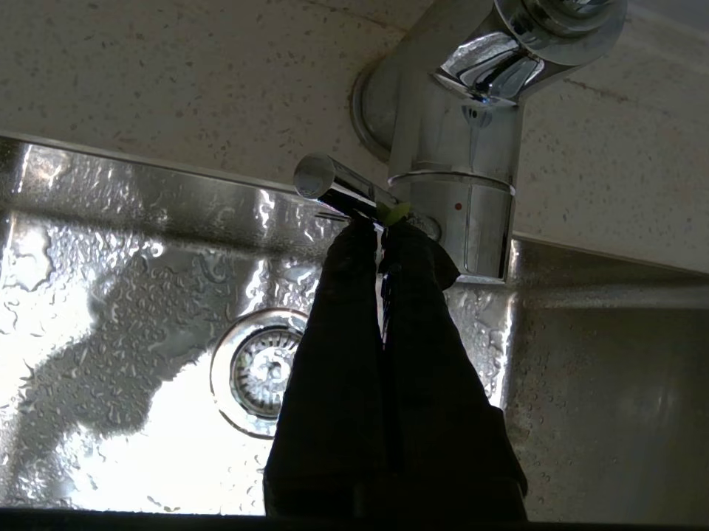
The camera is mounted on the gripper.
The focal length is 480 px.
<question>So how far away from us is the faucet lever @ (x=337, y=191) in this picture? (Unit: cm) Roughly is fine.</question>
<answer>12 cm</answer>
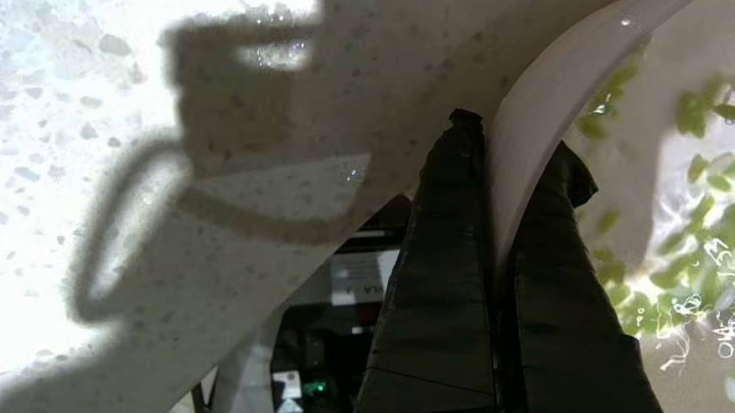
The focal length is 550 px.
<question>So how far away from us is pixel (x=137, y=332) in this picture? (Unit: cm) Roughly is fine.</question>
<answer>16 cm</answer>
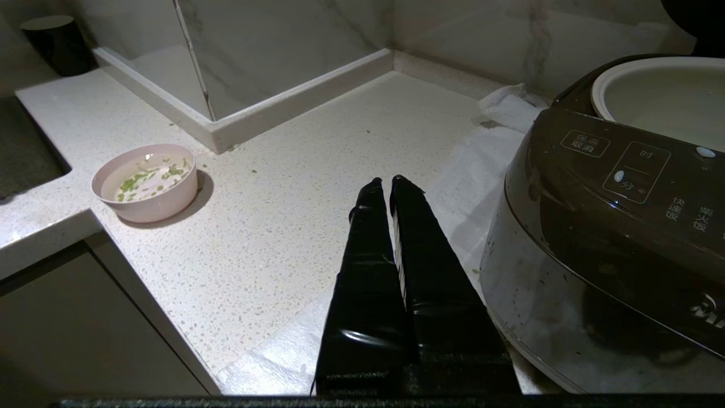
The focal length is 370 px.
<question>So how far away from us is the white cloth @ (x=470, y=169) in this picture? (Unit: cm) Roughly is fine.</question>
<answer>50 cm</answer>
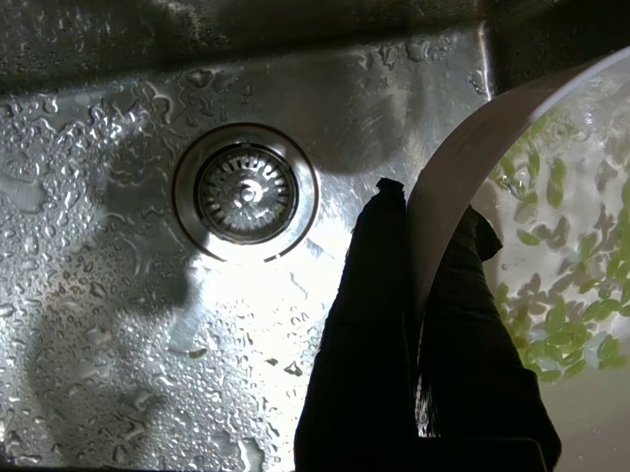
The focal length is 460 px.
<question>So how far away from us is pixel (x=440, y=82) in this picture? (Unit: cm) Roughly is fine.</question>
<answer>39 cm</answer>
